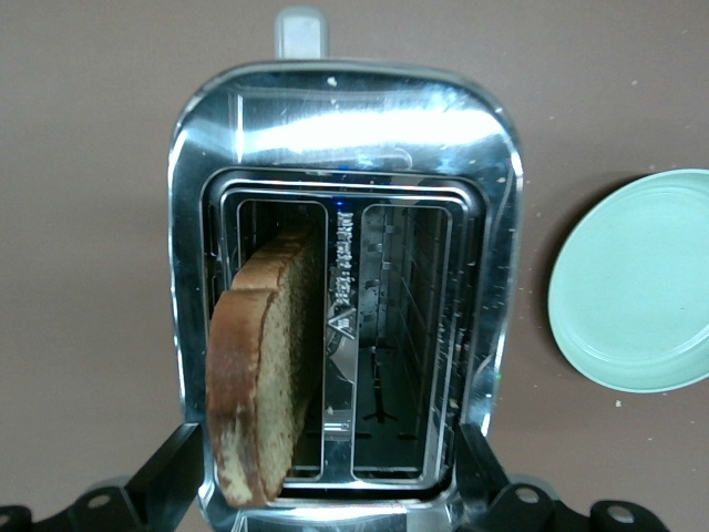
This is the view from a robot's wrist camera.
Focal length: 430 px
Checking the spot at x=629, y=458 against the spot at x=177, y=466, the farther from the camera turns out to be the spot at x=629, y=458.
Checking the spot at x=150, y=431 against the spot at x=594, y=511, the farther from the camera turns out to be the spot at x=150, y=431.
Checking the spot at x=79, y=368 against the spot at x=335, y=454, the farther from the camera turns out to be the spot at x=79, y=368.
